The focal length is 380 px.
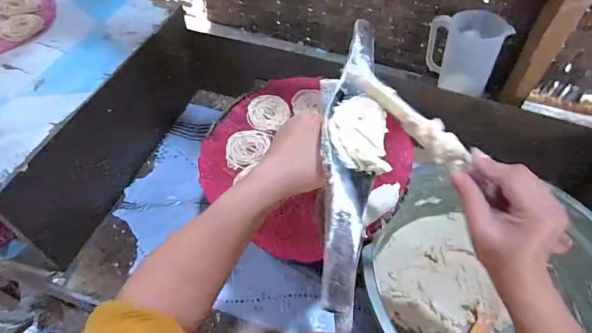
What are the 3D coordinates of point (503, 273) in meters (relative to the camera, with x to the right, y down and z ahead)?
(0.181, 0.093, 0.327)

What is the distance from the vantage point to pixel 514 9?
0.745 metres

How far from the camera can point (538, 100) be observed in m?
0.902

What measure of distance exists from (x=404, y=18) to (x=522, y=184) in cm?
64.9

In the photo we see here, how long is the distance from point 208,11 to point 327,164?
0.888 meters

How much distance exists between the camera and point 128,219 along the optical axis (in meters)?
0.770

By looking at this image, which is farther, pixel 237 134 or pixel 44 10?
pixel 44 10

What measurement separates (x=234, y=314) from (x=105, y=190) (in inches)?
13.94

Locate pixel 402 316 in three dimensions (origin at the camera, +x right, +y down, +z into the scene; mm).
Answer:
(170, 237, 607)

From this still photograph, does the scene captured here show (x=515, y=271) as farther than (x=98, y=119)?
No

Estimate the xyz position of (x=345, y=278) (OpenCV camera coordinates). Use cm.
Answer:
(3.4, 7.6, 25.8)

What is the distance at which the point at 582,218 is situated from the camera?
0.618 metres

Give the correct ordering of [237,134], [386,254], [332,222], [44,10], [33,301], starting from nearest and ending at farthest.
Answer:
[332,222], [237,134], [386,254], [44,10], [33,301]

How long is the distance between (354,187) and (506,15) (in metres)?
0.688

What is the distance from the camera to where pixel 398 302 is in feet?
2.070

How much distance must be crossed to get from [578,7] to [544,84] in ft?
0.886

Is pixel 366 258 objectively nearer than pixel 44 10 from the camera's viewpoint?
Yes

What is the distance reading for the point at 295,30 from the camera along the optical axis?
97.2 cm

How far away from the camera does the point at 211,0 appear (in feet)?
3.277

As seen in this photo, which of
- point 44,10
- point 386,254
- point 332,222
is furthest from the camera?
point 44,10

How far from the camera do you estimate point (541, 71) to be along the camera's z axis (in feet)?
2.445

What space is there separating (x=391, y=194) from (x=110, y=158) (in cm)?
57.8

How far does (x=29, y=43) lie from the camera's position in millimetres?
718
